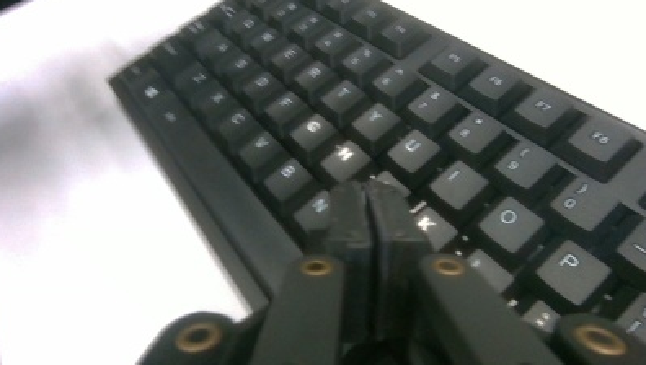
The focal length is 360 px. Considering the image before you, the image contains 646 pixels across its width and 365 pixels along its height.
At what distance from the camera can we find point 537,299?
9.0 cm

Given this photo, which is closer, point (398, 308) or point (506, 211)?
point (398, 308)

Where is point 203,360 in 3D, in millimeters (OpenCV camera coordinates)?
(-18, 26, 52)

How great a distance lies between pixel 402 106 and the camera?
5.17 inches

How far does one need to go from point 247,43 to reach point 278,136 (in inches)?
2.44

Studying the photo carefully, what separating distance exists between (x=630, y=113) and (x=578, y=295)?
9.0 centimetres

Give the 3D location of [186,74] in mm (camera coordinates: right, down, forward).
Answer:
(-65, -52, 171)

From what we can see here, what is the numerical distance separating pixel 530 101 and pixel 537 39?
0.067 metres

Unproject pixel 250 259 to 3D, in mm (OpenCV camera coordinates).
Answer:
(-23, 25, 115)

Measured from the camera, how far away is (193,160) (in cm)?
14.2

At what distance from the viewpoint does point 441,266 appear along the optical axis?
0.226 ft

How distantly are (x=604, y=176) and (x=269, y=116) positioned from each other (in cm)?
11.4

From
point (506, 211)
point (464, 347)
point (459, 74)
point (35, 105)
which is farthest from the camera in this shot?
point (35, 105)

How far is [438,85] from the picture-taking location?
0.135 m

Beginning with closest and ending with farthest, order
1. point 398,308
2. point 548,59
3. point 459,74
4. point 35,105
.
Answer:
1. point 398,308
2. point 459,74
3. point 548,59
4. point 35,105

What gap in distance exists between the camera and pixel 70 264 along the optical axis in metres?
0.151

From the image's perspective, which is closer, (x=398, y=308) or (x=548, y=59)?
(x=398, y=308)

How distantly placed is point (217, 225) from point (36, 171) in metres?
0.127

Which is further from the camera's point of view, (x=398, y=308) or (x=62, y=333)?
(x=62, y=333)

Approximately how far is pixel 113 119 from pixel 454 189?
18.1 centimetres

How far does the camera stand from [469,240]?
10.2cm

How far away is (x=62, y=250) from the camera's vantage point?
0.512ft

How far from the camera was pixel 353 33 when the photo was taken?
0.530ft
